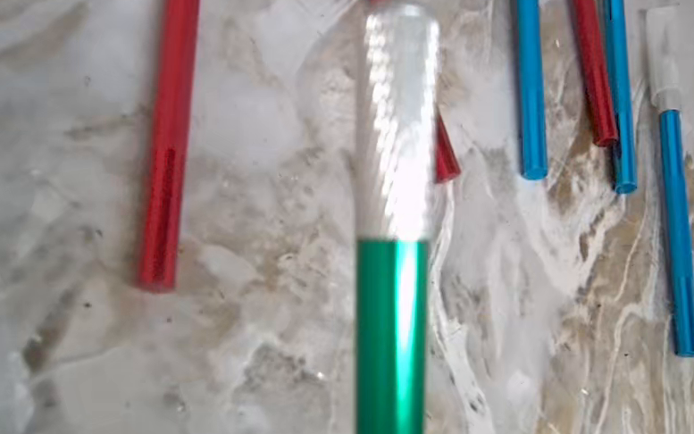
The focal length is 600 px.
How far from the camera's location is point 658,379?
0.663 feet

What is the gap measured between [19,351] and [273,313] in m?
0.05

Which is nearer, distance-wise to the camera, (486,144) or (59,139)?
(59,139)

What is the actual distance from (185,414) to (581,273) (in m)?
0.14

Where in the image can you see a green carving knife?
(388, 406)

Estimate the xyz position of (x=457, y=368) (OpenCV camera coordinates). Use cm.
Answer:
(3.0, 3.9, 15.8)

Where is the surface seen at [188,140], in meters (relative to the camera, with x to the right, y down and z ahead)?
(-0.035, -0.015, 0.140)

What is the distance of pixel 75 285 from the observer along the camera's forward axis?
0.12 m

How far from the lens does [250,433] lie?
0.12m

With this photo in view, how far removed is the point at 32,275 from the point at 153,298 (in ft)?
0.07

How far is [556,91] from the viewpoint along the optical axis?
22.2 cm

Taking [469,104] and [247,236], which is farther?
[469,104]

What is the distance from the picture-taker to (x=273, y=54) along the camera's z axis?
6.34 inches

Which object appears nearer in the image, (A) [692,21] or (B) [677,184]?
(B) [677,184]

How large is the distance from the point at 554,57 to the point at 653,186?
0.06 meters

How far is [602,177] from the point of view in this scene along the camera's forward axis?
22.1 cm

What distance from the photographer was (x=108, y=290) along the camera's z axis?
12.0 centimetres

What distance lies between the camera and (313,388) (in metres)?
0.14
